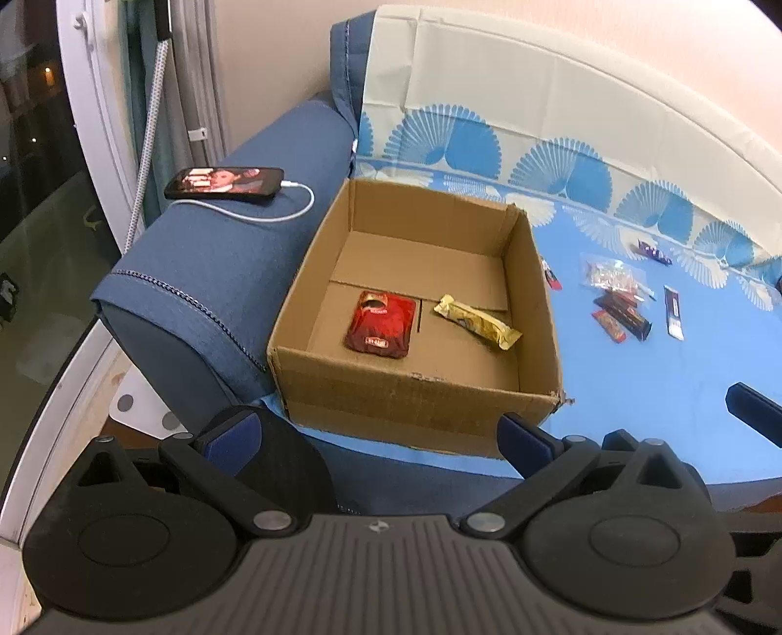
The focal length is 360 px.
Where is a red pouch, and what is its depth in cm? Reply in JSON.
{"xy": [380, 325], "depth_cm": 47.4}
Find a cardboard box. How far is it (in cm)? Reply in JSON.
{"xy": [416, 411], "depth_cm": 35.2}
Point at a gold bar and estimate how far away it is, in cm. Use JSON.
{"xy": [477, 323], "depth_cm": 47.2}
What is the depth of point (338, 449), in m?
0.41
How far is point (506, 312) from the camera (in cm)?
51.7
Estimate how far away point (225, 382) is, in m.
0.36
